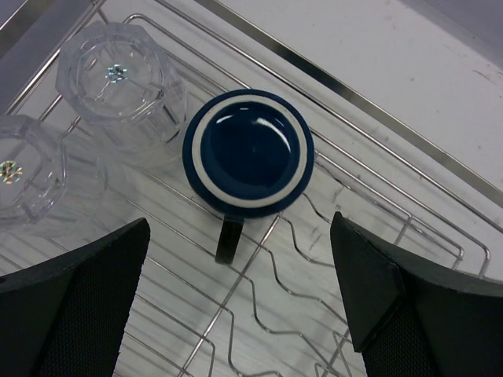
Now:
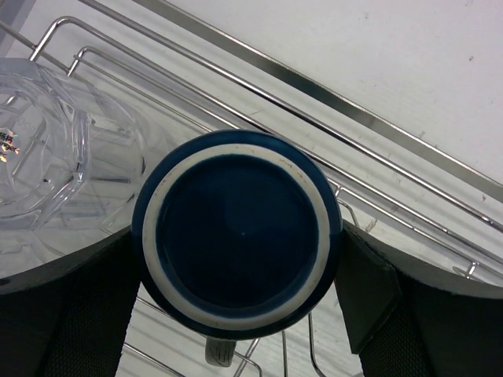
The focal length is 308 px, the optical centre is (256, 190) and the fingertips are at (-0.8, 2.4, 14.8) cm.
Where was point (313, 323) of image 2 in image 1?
[291, 262]
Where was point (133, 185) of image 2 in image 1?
[179, 125]
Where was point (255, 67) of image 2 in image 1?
[271, 51]
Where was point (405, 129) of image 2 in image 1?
[374, 102]
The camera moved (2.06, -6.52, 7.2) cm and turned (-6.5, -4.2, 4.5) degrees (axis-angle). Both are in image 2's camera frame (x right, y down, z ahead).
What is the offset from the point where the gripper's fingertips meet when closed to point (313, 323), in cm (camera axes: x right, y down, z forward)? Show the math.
In image 1: (291, 262)
Lens distortion: small
With the camera's turn undone = (291, 262) rotated by (6.5, 4.2, -4.5) degrees = (317, 223)
Parallax in y = 223 - 323 = -100 px
Pixels from centre = 223 - 190 = 33 px
Depth = (focal length × move down - pixels from centre × move ahead) / parallax = (308 × (-6.52) - 33 × 7.2) / (-100) = (-2008.16 - 237.6) / (-100) = -2245.76 / (-100) = 22.5 cm
Right of the camera = (x - centre x) × depth / focal length = (313 - 256) × 22.5 / 308 = 4.2 cm
Down from the camera = (y - centre y) × depth / focal length = (323 - 190) × 22.5 / 308 = 9.7 cm
From the fingertips = (right, down, depth) - fingertips = (4.2, 9.7, 22.5) - (-0.8, 2.4, 14.8) = (5.0, 7.3, 7.7) cm
Between the fingers? no
